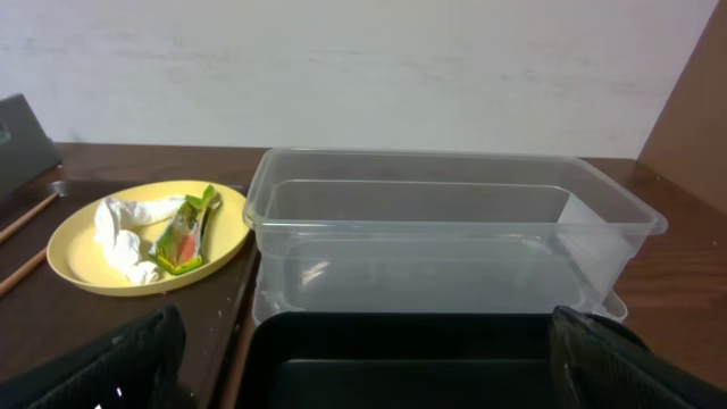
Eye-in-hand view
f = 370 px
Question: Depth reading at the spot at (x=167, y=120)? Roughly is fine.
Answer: About 0.58 m.

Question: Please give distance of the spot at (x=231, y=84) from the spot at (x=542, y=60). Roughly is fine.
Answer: About 0.47 m.

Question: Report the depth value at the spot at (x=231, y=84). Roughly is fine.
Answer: About 0.56 m.

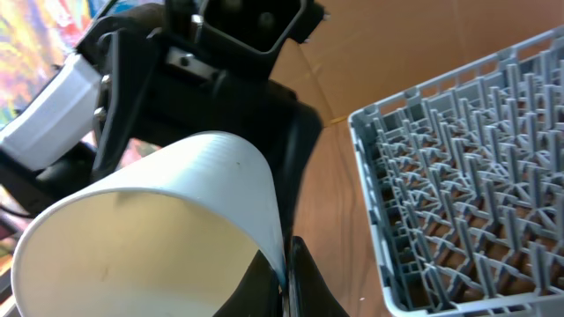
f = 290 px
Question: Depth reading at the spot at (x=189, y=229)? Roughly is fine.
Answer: About 0.13 m.

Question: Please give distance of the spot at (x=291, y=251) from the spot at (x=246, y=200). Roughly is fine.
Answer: About 0.02 m.

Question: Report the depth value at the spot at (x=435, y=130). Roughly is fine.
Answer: About 0.62 m.

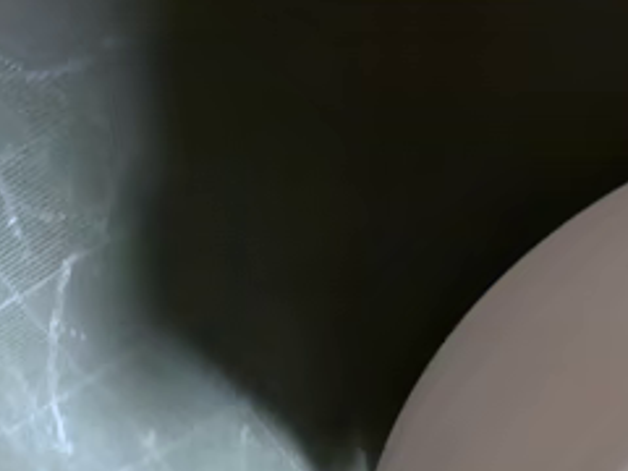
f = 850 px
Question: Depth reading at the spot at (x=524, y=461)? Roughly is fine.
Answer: About 0.06 m.

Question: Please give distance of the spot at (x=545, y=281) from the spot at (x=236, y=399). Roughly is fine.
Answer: About 0.04 m.

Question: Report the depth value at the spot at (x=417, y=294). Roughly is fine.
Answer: About 0.10 m.

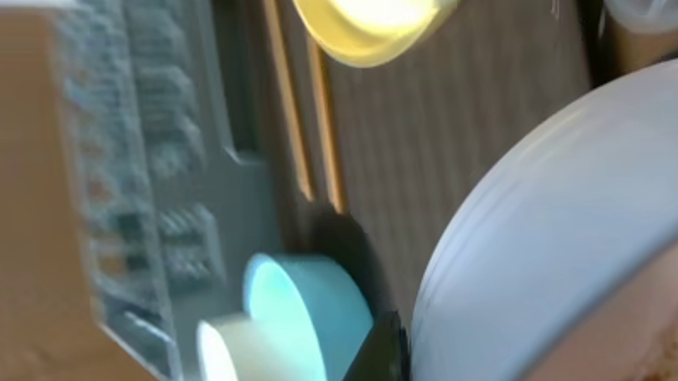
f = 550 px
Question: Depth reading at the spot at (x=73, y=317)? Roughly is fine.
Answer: About 1.00 m.

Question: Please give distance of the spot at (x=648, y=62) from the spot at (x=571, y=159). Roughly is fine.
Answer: About 0.13 m.

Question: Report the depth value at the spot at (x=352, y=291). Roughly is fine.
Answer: About 0.36 m.

